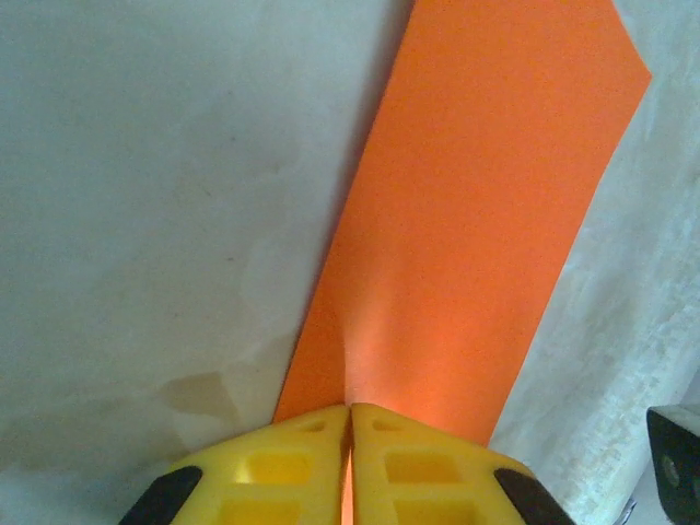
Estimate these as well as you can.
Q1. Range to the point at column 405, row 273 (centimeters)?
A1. 8.7 centimeters

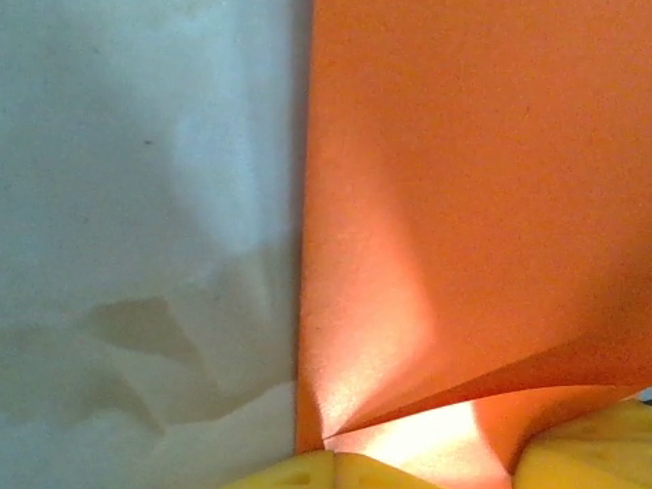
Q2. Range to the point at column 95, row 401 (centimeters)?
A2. 6.7 centimeters

